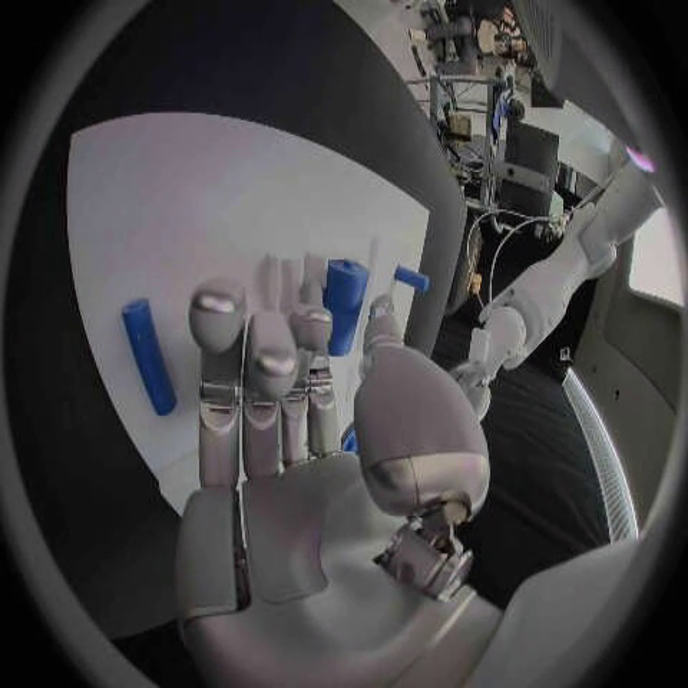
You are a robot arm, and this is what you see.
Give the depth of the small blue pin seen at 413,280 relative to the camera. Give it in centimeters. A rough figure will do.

~23cm.

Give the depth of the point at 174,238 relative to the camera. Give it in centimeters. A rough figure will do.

~7cm.

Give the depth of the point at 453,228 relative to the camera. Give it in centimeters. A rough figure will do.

~44cm.

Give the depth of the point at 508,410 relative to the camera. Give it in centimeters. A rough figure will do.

~118cm.

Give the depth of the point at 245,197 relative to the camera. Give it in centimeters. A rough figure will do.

~9cm.

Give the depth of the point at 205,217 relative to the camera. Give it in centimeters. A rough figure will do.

~8cm.

